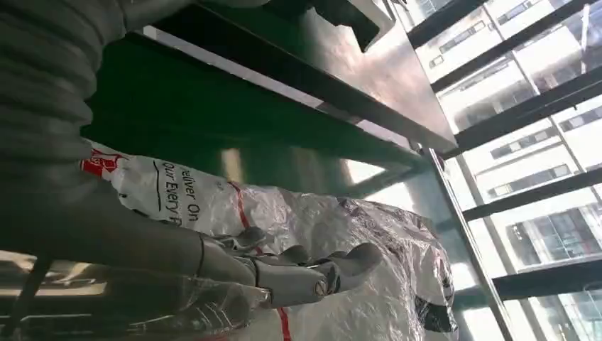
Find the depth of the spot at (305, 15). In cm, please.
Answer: About 32.7 cm.
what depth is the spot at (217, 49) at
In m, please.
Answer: That's 0.237 m.
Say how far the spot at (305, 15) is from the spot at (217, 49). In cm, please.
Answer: Roughly 13.4 cm.
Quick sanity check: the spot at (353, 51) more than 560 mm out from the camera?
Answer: No.
